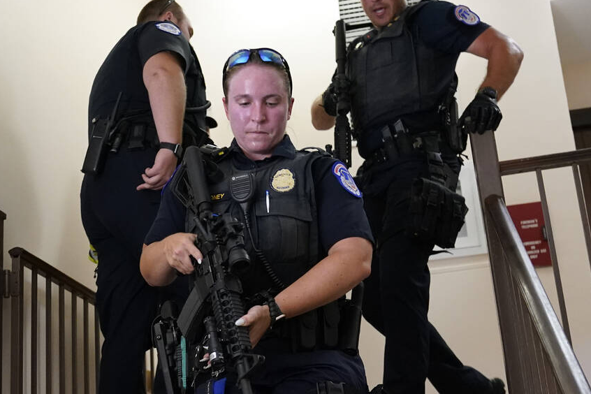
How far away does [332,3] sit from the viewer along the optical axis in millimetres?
5157

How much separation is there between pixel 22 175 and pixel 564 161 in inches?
81.6

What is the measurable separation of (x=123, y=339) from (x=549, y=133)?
118 inches

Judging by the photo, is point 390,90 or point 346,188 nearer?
point 346,188

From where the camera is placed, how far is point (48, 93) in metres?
3.54

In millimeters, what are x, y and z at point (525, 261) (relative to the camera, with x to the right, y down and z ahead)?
(568, 159, 2024)

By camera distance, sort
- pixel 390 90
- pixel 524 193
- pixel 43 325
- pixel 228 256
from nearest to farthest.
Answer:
pixel 228 256 → pixel 390 90 → pixel 43 325 → pixel 524 193

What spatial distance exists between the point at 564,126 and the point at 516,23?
0.71 m

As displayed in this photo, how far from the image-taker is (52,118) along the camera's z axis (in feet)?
11.7

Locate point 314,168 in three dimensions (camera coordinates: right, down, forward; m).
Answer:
(0.04, -0.07, 1.85)

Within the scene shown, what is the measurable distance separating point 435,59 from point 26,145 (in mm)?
1619

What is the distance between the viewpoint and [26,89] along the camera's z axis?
3315mm

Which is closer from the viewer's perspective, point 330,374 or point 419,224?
point 330,374

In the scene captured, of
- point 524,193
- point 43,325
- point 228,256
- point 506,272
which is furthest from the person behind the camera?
point 524,193

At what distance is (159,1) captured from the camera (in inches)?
125

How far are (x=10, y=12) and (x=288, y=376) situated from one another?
2.21m

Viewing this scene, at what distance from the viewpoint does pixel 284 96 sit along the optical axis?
6.11ft

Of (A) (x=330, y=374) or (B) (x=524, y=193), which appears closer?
(A) (x=330, y=374)

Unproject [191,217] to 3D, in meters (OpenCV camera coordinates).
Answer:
(-0.22, 0.04, 1.77)

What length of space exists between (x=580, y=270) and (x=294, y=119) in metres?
1.88

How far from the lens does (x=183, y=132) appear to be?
2.89 meters

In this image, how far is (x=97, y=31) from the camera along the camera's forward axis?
4.29 m

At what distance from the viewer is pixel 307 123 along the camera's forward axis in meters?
5.01
